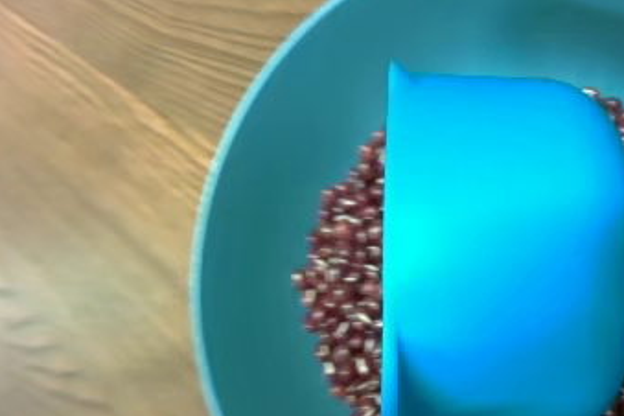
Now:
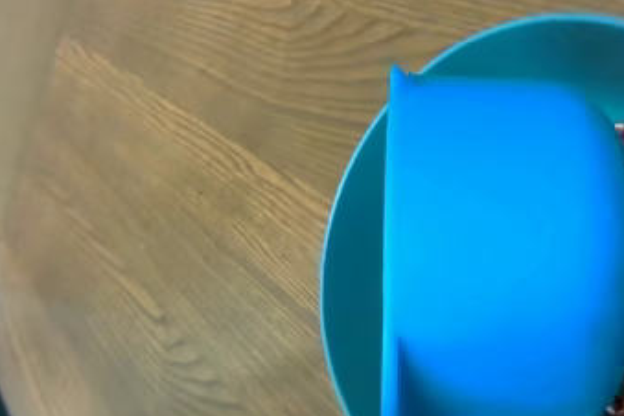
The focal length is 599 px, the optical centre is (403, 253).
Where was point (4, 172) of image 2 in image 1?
out of view
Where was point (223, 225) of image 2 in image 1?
[89, 179]
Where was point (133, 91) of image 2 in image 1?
out of view
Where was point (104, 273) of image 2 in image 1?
out of view
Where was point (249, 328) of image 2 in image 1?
[120, 310]
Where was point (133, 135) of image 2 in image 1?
out of view
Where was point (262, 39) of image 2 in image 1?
out of view
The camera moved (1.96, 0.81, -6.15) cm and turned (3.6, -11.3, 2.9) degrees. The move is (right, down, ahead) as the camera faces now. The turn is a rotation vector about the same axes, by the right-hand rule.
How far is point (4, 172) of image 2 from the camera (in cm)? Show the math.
Match in image 1: out of view, so can't triangulate
Depth ≈ 80.9 cm
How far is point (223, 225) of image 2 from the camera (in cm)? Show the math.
Match in image 1: (89, 179)
Lens distortion: small
Without the rotation = (89, 179) rotated by (-3.6, 11.3, -2.9) degrees = (226, 233)
Shift in y = 233 − 225 = 8 px, too small to triangulate
Depth ≈ 47.2 cm
